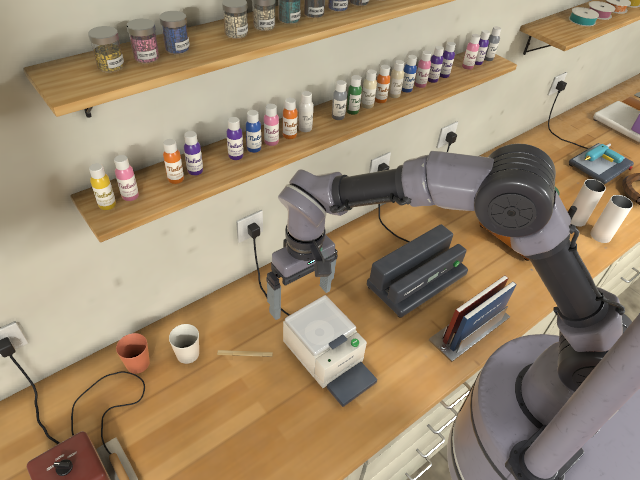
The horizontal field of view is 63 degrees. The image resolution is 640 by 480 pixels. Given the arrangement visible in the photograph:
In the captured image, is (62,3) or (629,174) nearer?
(62,3)

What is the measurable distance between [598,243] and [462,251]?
1.858ft

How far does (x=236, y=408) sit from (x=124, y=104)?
76.9 cm

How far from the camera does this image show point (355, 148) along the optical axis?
1.595 meters

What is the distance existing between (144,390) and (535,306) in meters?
1.155

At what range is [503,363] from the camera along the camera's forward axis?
1021mm

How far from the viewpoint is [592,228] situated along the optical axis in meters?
1.852

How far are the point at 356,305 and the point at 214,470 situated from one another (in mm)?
606

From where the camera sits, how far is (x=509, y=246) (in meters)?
1.770

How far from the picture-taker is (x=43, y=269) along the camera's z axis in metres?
1.149

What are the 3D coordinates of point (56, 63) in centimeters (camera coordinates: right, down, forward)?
(-44.7, -30.0, 89.2)

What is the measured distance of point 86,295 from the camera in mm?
1273

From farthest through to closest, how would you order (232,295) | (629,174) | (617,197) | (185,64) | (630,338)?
1. (629,174)
2. (617,197)
3. (232,295)
4. (185,64)
5. (630,338)

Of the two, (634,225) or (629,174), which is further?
(629,174)

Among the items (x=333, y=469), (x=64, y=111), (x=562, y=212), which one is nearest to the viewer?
(x=562, y=212)

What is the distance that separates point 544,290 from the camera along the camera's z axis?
5.442 feet

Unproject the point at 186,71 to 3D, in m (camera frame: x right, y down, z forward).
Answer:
(-0.230, -0.290, 0.904)

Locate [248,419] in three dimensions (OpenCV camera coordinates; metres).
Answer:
(-0.178, 0.446, 1.306)

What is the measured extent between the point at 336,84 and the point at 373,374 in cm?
75.9

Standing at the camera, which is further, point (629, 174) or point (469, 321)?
point (629, 174)

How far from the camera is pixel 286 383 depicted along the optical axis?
4.529 feet

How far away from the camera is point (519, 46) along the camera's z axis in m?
1.835

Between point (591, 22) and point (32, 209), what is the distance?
1.793 meters
